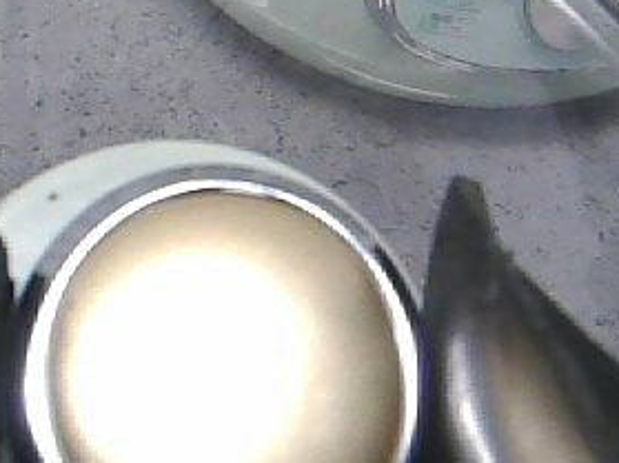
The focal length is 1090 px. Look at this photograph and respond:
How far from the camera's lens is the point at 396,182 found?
38.0 cm

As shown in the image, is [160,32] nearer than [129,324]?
No

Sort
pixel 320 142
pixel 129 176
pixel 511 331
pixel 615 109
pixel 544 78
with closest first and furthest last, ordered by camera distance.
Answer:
pixel 511 331 < pixel 129 176 < pixel 544 78 < pixel 320 142 < pixel 615 109

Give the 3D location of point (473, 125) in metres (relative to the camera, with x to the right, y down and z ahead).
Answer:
(0.060, -0.039, 0.399)

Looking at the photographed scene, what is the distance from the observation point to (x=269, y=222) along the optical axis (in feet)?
0.364

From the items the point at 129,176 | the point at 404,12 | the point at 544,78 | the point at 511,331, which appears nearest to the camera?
the point at 511,331

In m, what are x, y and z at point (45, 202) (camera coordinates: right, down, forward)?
(-0.030, -0.003, 0.122)

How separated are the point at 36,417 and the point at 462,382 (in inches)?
1.55

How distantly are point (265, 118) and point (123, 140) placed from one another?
5.1cm

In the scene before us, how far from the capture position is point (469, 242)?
11.3 centimetres

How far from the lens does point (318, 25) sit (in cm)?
35.5

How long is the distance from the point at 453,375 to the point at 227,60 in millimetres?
303

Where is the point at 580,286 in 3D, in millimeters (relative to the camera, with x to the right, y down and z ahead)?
(88, 17, 368)

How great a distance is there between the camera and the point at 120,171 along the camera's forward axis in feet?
0.404

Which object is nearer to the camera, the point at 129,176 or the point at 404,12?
the point at 129,176

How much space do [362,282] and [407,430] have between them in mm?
14

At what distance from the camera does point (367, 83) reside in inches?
14.68

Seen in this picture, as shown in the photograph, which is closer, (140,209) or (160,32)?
(140,209)

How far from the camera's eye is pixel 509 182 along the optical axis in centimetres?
38.7

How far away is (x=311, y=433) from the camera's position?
10.5 cm

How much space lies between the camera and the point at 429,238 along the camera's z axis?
1.211 ft

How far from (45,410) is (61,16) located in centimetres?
32.1
